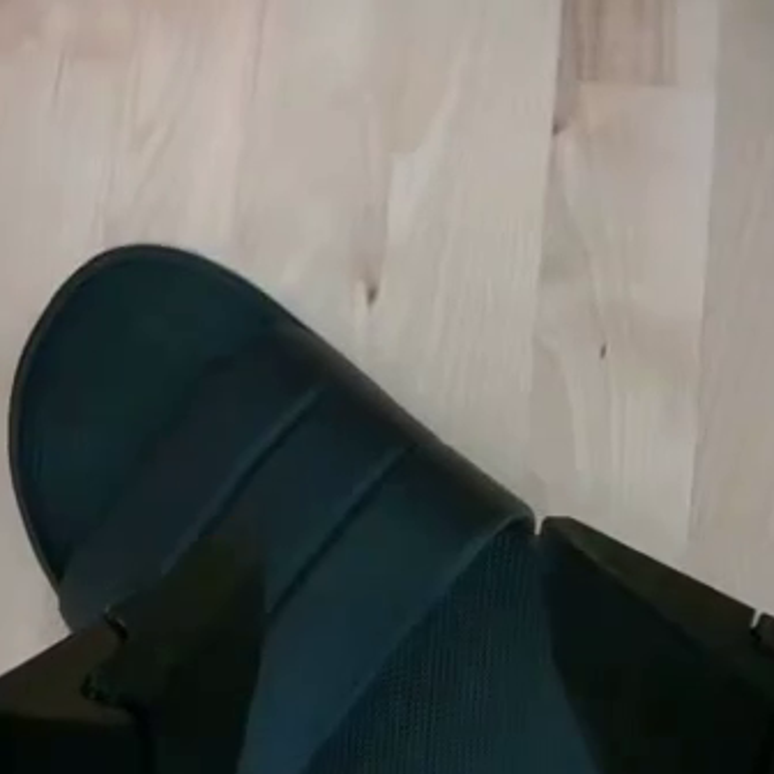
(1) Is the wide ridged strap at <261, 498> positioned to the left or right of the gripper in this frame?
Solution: Left!
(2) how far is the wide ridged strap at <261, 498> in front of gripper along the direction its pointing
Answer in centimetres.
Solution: 6.6 centimetres from the fingertips.
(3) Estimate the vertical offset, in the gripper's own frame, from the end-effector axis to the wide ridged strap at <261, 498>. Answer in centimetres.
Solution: Move the gripper 2.3 centimetres down.
